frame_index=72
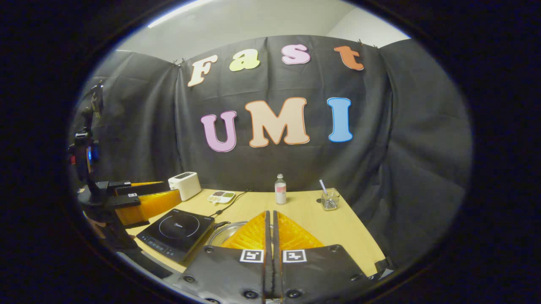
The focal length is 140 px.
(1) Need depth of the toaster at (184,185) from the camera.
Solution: I'd say 68.4 cm.
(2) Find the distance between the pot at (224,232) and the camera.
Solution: Around 42.1 cm.
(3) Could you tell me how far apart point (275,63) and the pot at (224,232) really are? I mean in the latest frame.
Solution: I'd say 107.6 cm.
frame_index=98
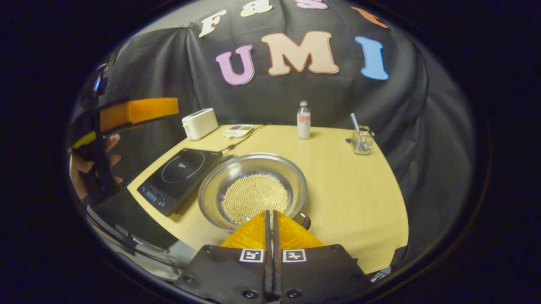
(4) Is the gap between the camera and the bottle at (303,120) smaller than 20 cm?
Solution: no
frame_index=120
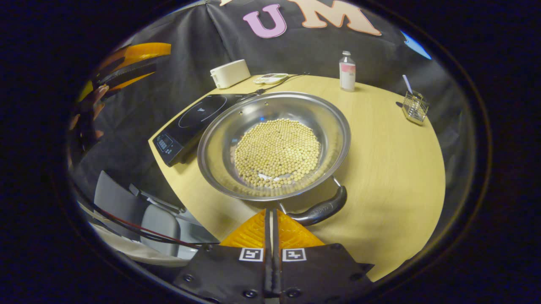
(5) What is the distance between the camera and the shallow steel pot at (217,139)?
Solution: Its depth is about 26.6 cm.
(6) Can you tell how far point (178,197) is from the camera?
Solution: Estimated at 24.6 cm.
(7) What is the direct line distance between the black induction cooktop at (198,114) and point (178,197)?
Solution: The distance is about 30.0 cm.
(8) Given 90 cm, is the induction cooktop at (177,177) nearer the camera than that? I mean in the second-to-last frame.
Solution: yes
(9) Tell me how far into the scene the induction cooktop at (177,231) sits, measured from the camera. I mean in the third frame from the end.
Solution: The induction cooktop at (177,231) sits about 35.1 cm away.
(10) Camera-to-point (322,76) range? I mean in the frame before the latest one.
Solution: Point (322,76) sits about 54.0 cm away.
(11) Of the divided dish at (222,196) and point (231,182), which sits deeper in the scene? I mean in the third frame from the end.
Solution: The farther one is point (231,182).
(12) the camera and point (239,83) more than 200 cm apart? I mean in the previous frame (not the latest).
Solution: no
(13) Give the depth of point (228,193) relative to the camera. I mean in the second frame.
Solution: It's about 35.7 cm away.
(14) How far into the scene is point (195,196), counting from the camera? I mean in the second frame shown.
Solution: It's roughly 35.6 cm from the lens.
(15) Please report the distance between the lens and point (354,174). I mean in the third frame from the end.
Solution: 80.4 cm, roughly.
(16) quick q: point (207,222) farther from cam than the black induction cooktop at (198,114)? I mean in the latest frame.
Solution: no
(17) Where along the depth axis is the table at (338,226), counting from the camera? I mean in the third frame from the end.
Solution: The table at (338,226) sits about 47.6 cm away.
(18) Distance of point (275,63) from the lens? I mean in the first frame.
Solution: Its depth is about 68.8 cm.
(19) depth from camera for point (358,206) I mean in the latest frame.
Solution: That's 17.7 cm.
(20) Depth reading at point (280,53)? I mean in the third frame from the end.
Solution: Around 66.2 cm.
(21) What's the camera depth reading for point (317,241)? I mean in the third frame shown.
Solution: Close to 8.1 cm.
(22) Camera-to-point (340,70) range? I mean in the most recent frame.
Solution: Looks like 35.5 cm.
